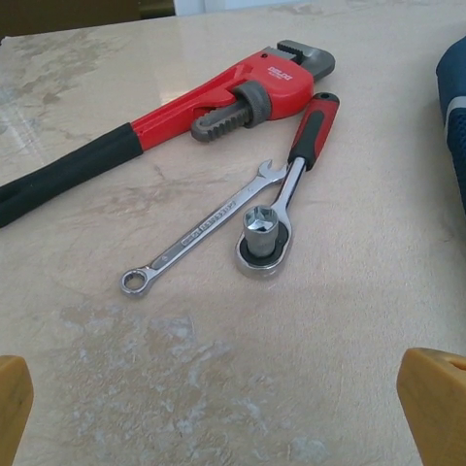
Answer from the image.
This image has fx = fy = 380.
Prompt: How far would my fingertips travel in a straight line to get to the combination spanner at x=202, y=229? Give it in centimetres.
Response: 13.4 cm in a straight line.

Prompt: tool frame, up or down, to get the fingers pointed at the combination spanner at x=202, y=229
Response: It's down.

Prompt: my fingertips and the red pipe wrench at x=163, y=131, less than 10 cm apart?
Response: nope

